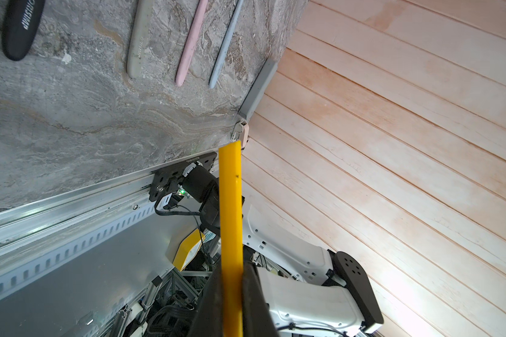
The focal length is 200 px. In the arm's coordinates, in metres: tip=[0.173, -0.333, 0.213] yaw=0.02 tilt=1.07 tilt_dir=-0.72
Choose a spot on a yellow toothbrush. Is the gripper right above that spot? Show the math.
Yellow toothbrush: at (230, 209)
Spot straight below the gripper: (17, 83)
Gap right in the image ≈ 0.017 m
Gap up in the image ≈ 0.023 m (measured parallel to the ground, though from here the point appears below the landing spot)
Image right, in the arm's axes = (cos(yaw), sin(yaw)) = (cos(0.02), sin(0.02)) = (1.000, 0.020)
Image up, in the arm's axes = (-sin(yaw), cos(yaw)) = (-0.020, 1.000)
Move = gap right * image right + gap up * image up = 0.017 * (1.000, 0.020) + 0.023 * (-0.020, 1.000) = (0.017, 0.023) m
New position = tip + move = (0.173, -0.333) + (0.017, 0.023) = (0.190, -0.310) m
Length of the move = sqrt(0.017^2 + 0.023^2) = 0.029 m
Lined up (within 0.02 m)? 0.029 >= 0.02, so no
